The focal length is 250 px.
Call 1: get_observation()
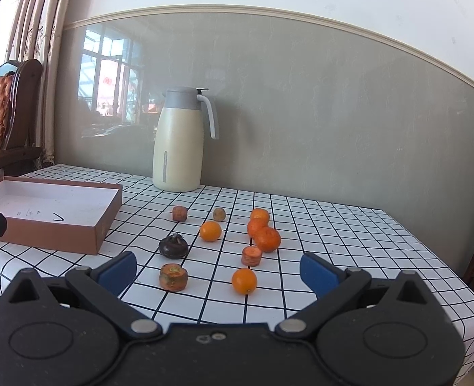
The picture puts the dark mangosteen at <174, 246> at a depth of 35 centimeters.
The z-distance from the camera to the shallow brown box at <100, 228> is 34 centimeters.
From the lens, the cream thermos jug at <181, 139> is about 61 centimeters away.
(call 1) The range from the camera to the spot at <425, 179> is 71 centimeters.
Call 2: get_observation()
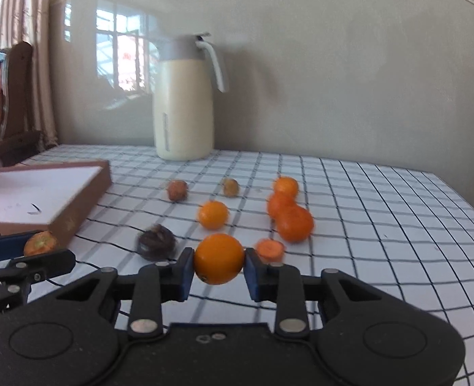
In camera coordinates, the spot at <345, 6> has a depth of 44 centimeters.
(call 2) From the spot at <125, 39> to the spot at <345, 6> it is 59 centimeters.
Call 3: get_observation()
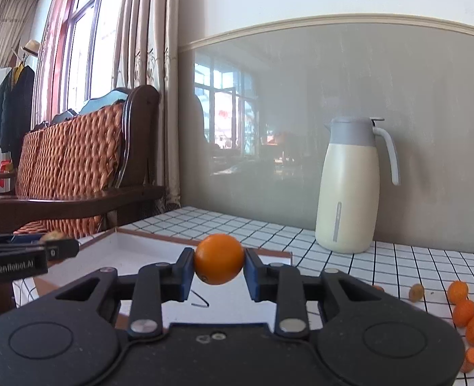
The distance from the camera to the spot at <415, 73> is 44 centimeters.
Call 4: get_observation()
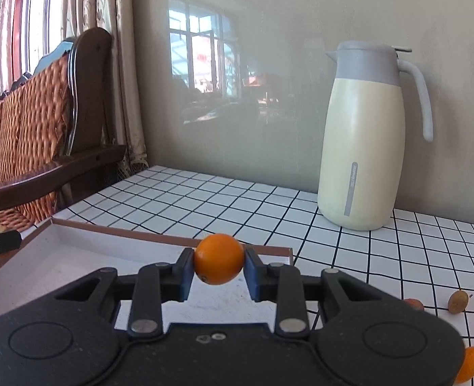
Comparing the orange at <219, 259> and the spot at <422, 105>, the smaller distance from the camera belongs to the orange at <219, 259>.
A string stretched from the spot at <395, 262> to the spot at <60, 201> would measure 72 centimeters.
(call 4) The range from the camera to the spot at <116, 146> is 59 centimeters.
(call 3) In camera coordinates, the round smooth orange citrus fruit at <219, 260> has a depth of 12 centimeters.
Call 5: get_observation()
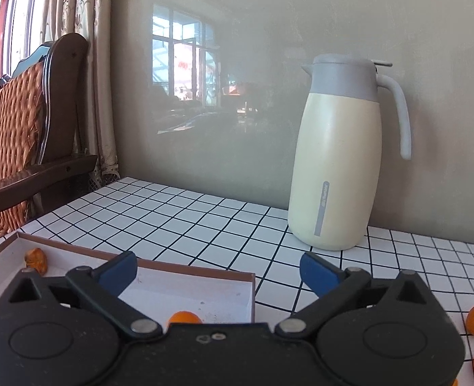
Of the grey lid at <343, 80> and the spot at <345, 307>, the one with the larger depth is the grey lid at <343, 80>.
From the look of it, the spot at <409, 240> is 36 centimeters from the camera.
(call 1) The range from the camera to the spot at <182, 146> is 61 centimeters.
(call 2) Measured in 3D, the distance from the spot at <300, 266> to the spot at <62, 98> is 88 centimeters.
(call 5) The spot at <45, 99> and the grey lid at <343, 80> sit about 63 centimeters from each other.
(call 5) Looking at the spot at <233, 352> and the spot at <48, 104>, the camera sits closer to the spot at <233, 352>.
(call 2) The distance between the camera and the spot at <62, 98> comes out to 67 centimeters.
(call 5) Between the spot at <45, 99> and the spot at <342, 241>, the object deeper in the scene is the spot at <45, 99>.
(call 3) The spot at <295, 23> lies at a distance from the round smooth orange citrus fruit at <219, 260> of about 69 centimeters.
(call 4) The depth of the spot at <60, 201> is 54 centimeters.
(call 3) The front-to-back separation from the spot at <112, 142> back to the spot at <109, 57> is 47 centimeters.
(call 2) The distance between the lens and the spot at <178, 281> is 9 centimeters.
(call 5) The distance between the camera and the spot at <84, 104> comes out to 56 centimeters.
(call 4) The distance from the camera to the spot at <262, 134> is 52 centimeters.
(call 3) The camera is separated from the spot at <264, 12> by 63 centimeters.
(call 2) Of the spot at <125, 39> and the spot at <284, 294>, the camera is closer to the spot at <284, 294>.
